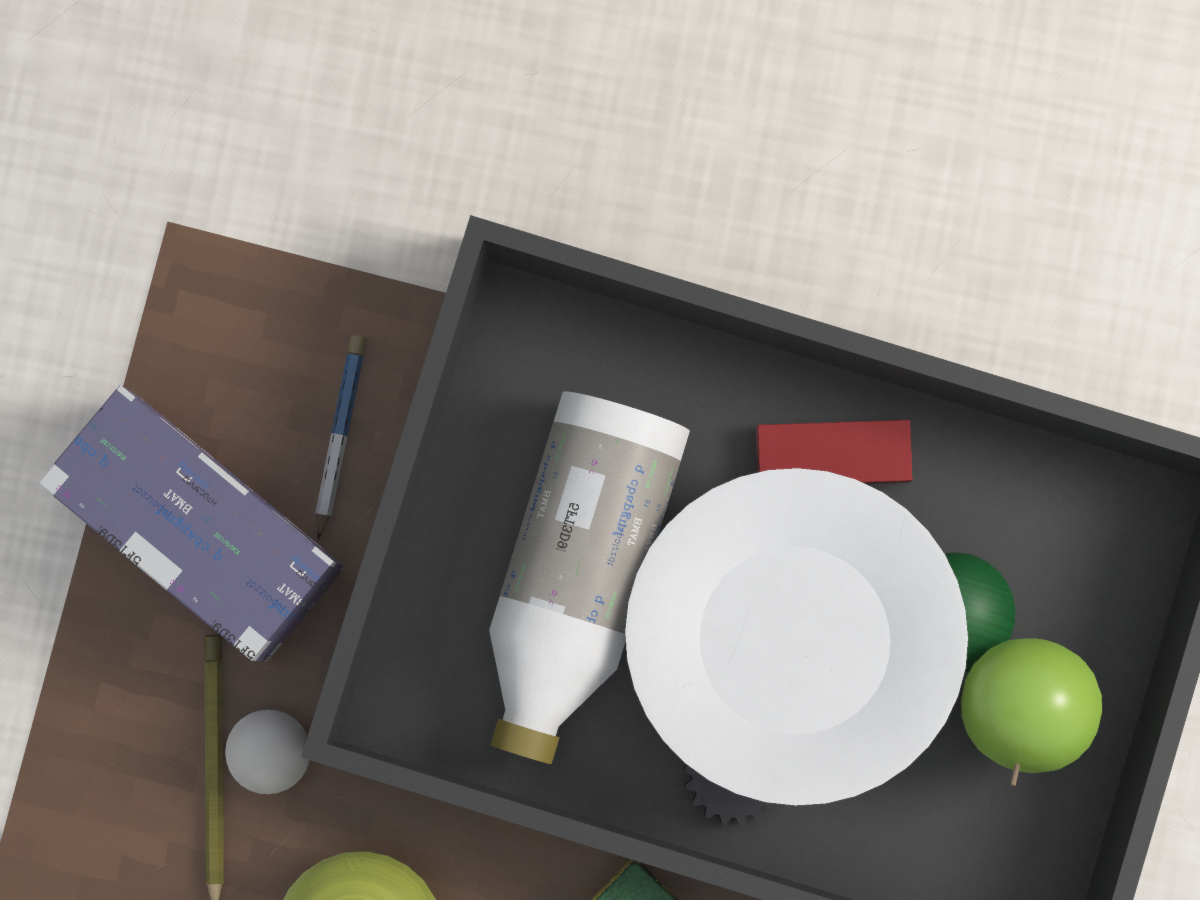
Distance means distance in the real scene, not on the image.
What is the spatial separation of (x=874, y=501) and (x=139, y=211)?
38.2 cm

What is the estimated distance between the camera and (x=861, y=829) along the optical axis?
1.545 meters

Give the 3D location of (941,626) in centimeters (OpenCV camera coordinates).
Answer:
(15.7, 8.1, 149.5)

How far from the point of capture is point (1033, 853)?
1.544m

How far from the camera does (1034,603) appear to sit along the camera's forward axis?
1.553 metres

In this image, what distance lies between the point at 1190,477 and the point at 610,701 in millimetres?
298

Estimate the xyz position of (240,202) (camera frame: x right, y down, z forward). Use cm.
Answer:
(-17.4, -12.0, 157.0)

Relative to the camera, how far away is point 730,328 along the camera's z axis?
1539 mm

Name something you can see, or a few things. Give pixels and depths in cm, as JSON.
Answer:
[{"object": "ball", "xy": [267, 751], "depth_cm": 151.0}, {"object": "plate", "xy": [796, 636], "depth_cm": 150.3}]

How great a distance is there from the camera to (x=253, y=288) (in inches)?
61.64

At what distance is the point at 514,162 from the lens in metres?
1.571

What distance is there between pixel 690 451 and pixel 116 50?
0.340 meters

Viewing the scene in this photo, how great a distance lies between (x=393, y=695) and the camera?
1549mm

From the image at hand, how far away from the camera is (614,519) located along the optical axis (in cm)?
149.4

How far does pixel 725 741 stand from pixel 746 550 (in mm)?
91
